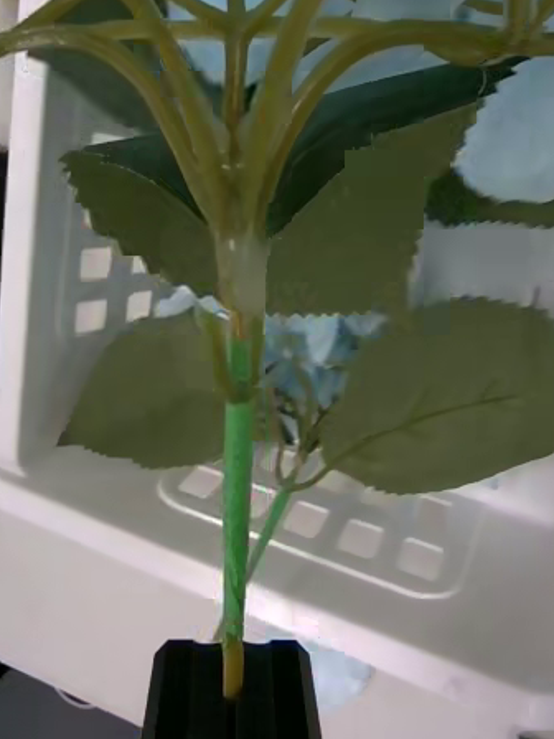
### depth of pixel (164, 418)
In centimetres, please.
27.7 cm.

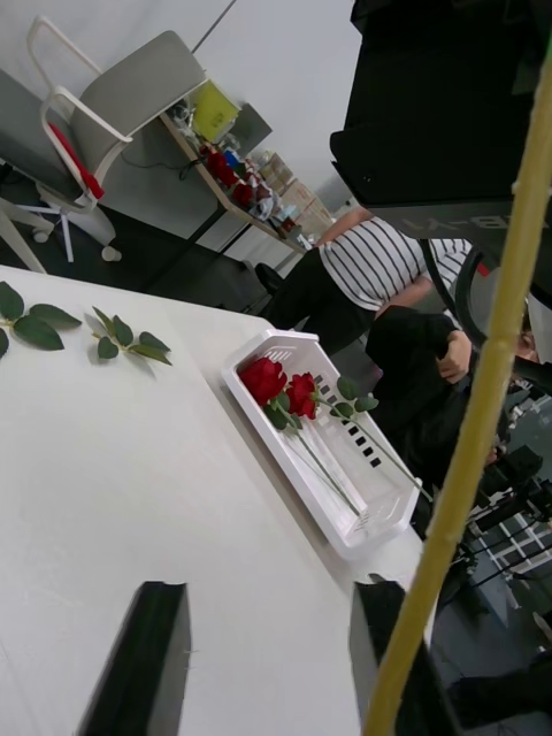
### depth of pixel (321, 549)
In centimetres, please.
67.3 cm.

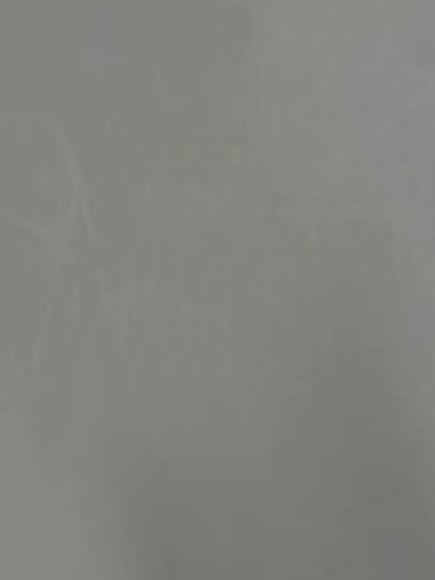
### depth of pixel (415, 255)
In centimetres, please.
32.8 cm.

